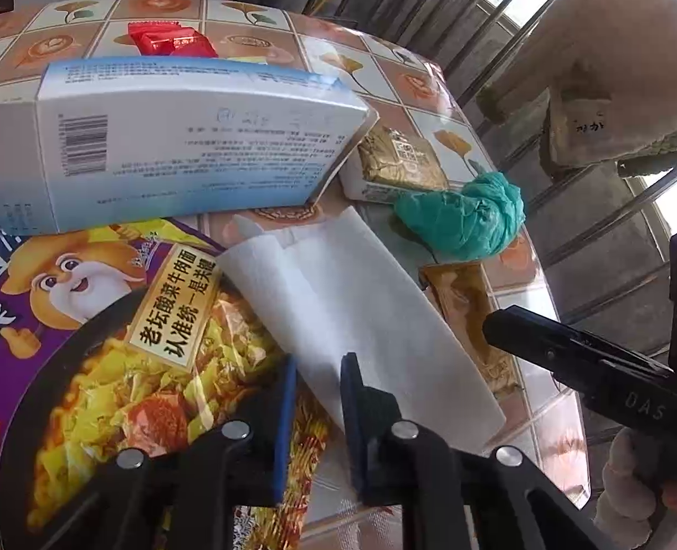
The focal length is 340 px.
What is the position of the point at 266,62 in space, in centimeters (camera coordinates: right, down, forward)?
(-6.0, -18.9, 25.4)

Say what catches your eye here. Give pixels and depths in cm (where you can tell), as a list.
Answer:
- purple instant-noodle lid (36,355): 8.0 cm
- white tissue (358,311): 15.3 cm
- red wrapper (169,42): 16.6 cm
- cat tree (646,78)

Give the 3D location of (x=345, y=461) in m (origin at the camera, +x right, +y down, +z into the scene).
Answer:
(0.004, 0.086, 0.142)

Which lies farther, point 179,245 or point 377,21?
point 377,21

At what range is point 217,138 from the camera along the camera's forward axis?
0.369 ft

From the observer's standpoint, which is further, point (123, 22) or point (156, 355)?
point (123, 22)

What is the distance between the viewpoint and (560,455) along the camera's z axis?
0.21 meters

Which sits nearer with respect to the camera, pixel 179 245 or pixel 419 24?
pixel 179 245

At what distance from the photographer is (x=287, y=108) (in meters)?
0.12

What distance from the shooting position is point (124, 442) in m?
0.08

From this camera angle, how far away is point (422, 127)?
0.31m

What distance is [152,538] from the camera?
0.05 m

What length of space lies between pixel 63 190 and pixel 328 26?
0.39m

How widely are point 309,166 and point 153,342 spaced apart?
103mm

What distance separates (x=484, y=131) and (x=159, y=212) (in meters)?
1.07

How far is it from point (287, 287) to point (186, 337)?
0.04m

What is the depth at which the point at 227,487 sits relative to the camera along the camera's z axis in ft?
0.19

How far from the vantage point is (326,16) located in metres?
1.29
